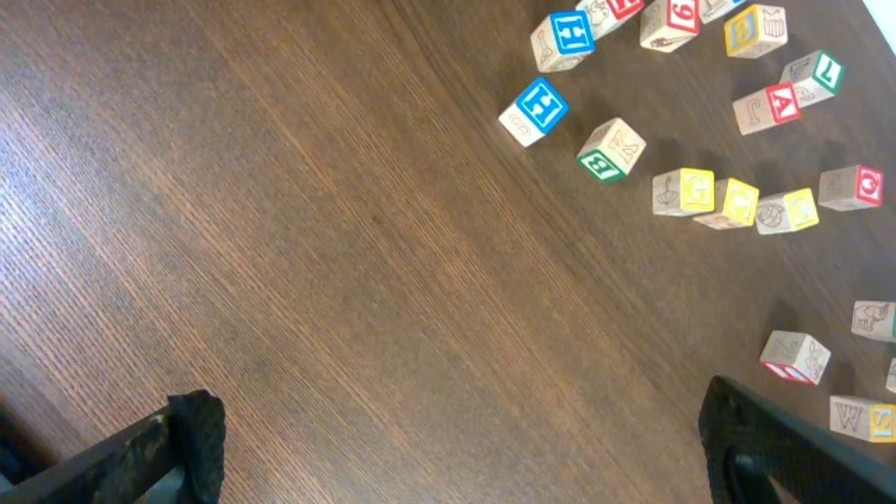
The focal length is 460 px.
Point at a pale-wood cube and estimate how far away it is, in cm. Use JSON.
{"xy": [732, 216], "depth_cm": 34.4}
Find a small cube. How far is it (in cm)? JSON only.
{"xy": [758, 27], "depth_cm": 36.4}
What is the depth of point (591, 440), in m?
0.333
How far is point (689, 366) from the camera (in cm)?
36.0
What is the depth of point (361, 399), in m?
0.292
